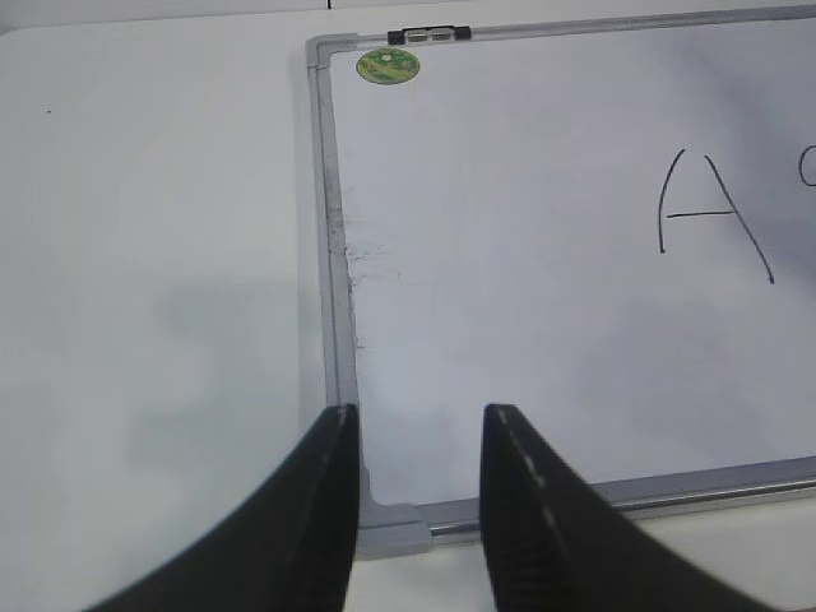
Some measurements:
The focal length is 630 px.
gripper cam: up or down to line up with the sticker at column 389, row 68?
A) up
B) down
A)
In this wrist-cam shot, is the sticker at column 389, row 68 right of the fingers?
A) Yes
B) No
B)
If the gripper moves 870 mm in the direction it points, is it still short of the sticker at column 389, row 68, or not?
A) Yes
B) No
B)
